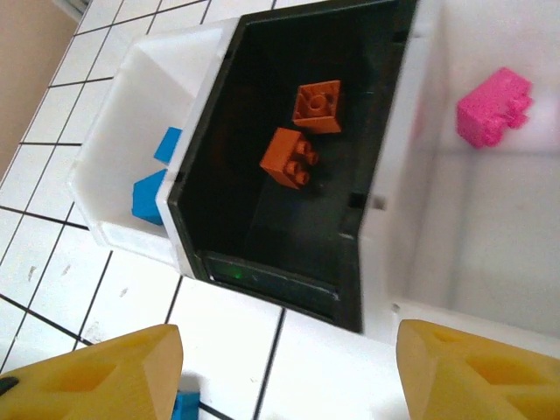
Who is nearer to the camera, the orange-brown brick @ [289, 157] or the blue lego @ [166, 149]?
The orange-brown brick
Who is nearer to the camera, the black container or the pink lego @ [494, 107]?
The pink lego
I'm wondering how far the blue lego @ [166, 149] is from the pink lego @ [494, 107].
Around 24.3 centimetres
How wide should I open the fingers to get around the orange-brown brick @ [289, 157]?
Around 3.2 centimetres
